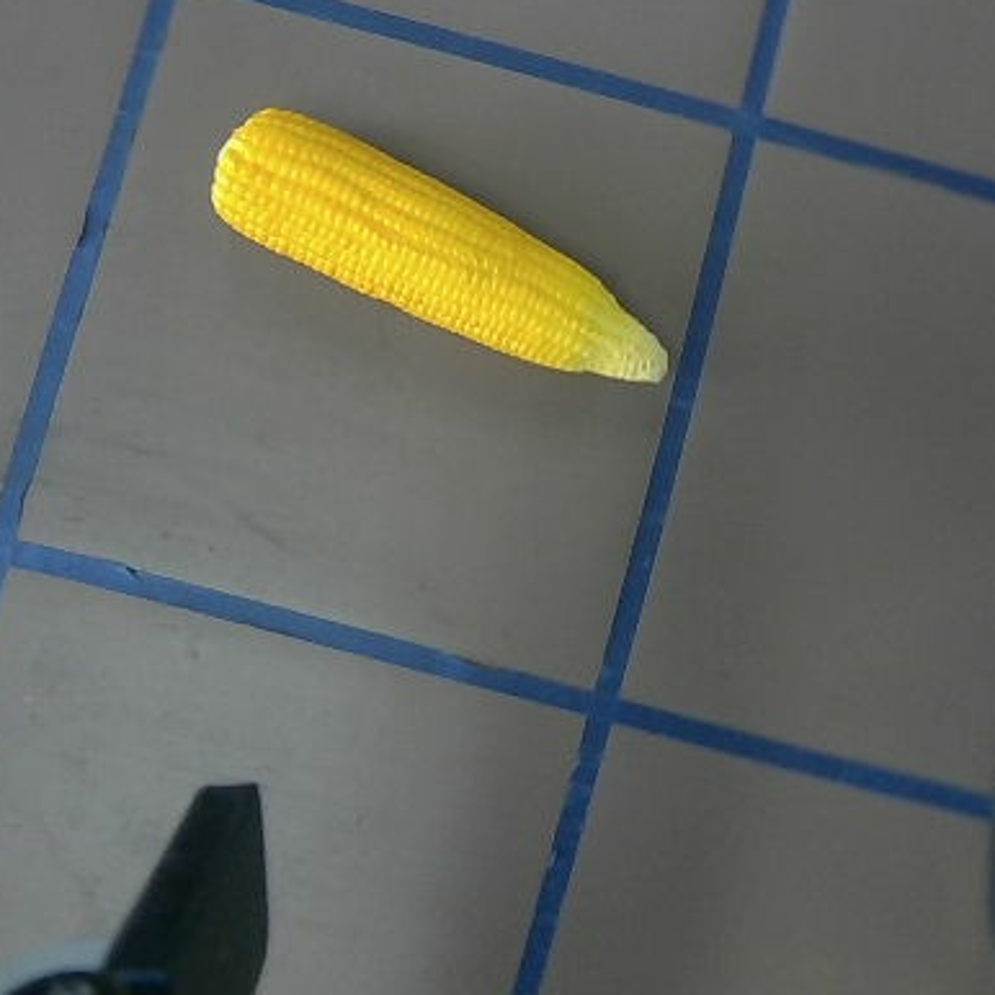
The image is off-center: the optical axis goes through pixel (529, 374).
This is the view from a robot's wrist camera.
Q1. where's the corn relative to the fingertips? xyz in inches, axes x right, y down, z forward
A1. (-3.7, -4.9, 10.6)

